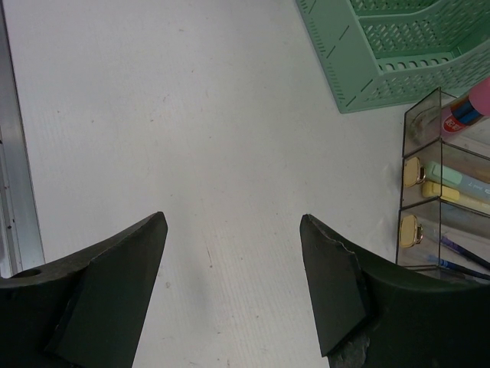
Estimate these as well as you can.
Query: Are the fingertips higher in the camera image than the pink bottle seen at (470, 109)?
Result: No.
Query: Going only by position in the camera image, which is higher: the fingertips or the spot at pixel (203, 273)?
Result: In the camera image, the fingertips appear higher than the spot at pixel (203, 273).
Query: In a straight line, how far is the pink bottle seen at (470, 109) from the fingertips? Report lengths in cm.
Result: That's about 36.4 cm.
